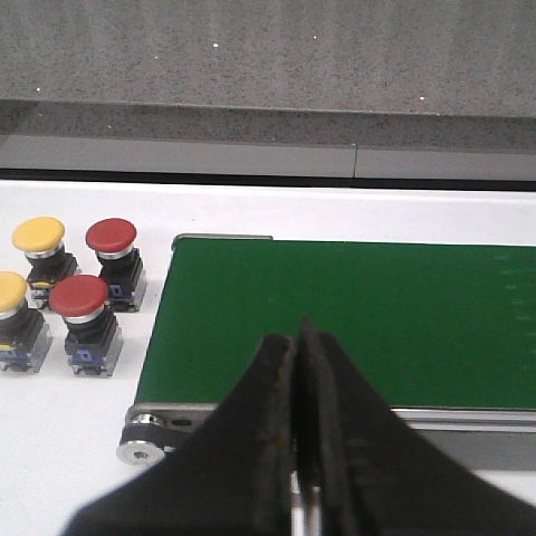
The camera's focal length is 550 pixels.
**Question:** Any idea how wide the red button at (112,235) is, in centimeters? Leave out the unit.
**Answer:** 3.8

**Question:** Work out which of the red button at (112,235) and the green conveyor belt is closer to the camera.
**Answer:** green conveyor belt

